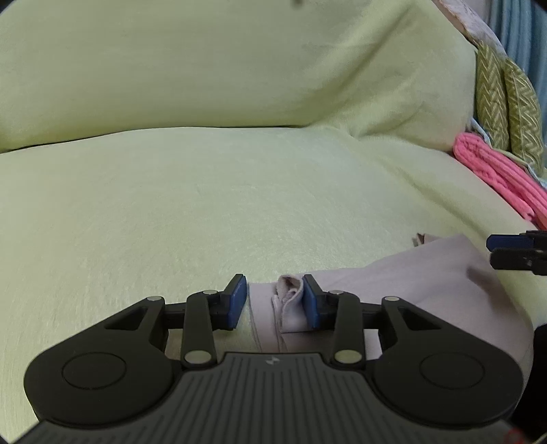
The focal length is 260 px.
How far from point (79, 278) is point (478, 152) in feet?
2.913

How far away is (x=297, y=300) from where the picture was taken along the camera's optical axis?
145 millimetres

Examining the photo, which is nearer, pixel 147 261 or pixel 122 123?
pixel 147 261

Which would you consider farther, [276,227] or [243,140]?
[243,140]

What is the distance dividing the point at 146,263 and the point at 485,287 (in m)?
0.289

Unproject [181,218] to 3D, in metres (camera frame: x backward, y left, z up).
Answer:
(-0.209, 0.082, 0.007)

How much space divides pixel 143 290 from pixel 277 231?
0.393 ft

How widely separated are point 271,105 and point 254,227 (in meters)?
0.338

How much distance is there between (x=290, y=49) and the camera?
39.8 cm

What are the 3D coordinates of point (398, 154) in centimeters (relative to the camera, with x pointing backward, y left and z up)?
(-50.4, -26.7, 16.0)

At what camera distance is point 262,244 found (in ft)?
0.663

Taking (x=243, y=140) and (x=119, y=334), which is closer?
(x=119, y=334)

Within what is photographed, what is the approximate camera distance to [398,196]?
0.343 m

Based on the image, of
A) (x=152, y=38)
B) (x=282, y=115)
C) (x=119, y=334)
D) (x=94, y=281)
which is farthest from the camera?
(x=282, y=115)

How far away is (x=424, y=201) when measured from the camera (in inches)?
14.33

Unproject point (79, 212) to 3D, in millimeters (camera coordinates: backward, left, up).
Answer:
(-187, 185, 14)

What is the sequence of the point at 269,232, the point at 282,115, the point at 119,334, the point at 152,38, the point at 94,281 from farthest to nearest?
the point at 282,115, the point at 152,38, the point at 269,232, the point at 94,281, the point at 119,334

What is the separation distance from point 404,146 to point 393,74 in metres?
0.183

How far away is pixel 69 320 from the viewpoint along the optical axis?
4.32 inches

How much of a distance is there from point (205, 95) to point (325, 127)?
0.283 m

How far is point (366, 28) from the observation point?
0.391m

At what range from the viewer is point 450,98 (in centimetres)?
52.2

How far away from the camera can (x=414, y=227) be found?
0.275 meters
